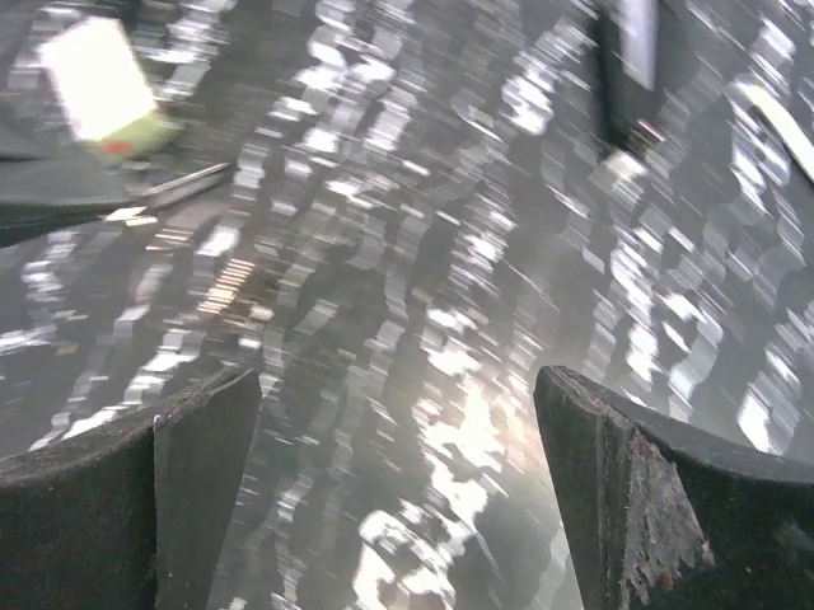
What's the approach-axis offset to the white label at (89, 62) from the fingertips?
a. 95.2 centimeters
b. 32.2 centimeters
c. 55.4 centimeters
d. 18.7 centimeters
b
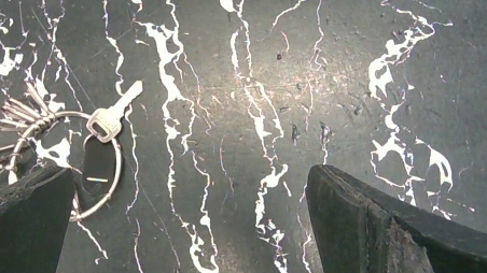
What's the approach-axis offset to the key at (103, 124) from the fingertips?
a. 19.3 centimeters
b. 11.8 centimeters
b
